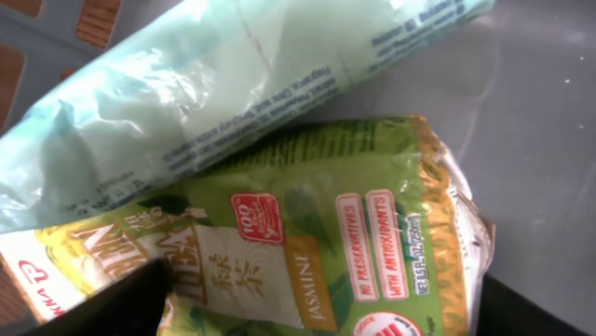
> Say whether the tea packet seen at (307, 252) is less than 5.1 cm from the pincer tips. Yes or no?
Yes
